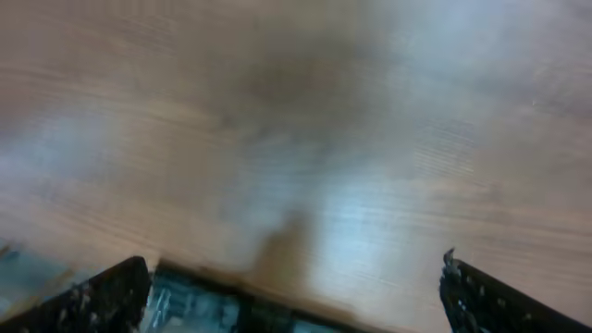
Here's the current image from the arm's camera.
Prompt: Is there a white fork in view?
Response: No.

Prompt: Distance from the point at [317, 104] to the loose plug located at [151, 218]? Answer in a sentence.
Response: This photo doesn't show any loose plug.

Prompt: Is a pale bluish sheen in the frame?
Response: Yes.

